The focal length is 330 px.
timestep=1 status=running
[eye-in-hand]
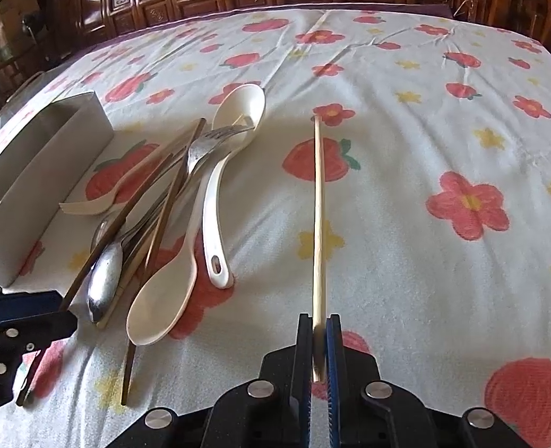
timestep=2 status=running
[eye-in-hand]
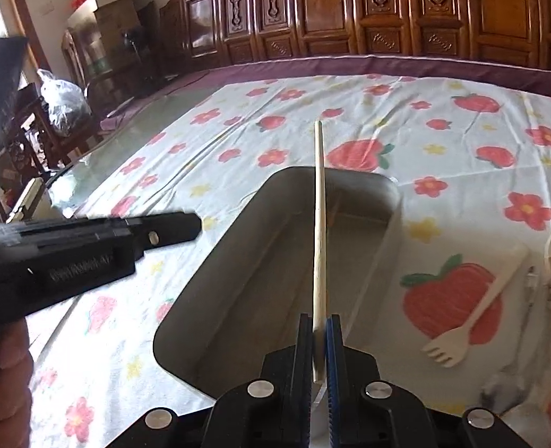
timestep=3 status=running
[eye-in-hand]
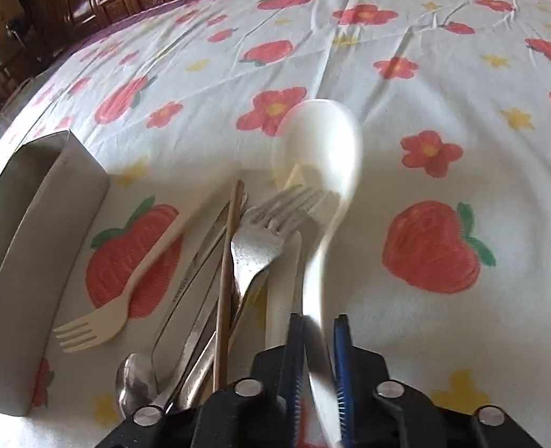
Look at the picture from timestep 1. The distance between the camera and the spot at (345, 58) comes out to 34 cm.
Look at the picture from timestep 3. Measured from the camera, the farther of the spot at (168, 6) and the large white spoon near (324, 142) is the spot at (168, 6).
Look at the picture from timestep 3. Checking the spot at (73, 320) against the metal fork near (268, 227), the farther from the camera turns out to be the spot at (73, 320).
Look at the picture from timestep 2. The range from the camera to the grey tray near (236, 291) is 27 cm.
